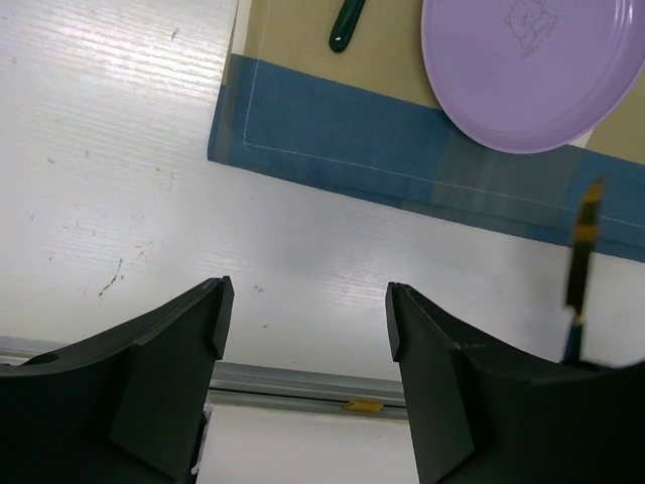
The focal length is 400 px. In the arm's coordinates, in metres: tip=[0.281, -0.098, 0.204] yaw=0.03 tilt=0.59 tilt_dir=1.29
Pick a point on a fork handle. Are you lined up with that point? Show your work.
Fork handle: pixel (348, 24)
Going straight down, the gripper lands at: (271, 191)
Gap right in the image ≈ 0.061 m
Gap up in the image ≈ 0.125 m
Image right, in the arm's axes = (cos(yaw), sin(yaw)) = (cos(0.03), sin(0.03)) = (1.000, 0.030)
Image up, in the arm's axes = (-sin(yaw), cos(yaw)) = (-0.030, 1.000)
Move = gap right × image right + gap up × image up = 0.061 × (1.000, 0.030) + 0.125 × (-0.030, 1.000) = (0.057, 0.127) m
Goal = tip + move = (0.281, -0.098) + (0.057, 0.127) = (0.338, 0.029) m
Length of the move = √(0.057² + 0.127²) = 0.139 m
Lined up (within 0.02 m)? 0.139 ≥ 0.02, so no
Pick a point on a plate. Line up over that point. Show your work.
Plate: pixel (524, 71)
Going straight down, the gripper lands at: (271, 191)
Gap right in the image ≈ 0.215 m
Gap up in the image ≈ 0.097 m
Image right, in the arm's axes = (cos(yaw), sin(yaw)) = (cos(0.03), sin(0.03)) = (1.000, 0.030)
Image up, in the arm's axes = (-sin(yaw), cos(yaw)) = (-0.030, 1.000)
Move = gap right × image right + gap up × image up = 0.215 × (1.000, 0.030) + 0.097 × (-0.030, 1.000) = (0.212, 0.103) m
Goal = tip + move = (0.281, -0.098) + (0.212, 0.103) = (0.493, 0.005) m
Length of the move = √(0.212² + 0.103²) = 0.236 m
Already lined up (within 0.02 m)? 0.236 ≥ 0.02, so no
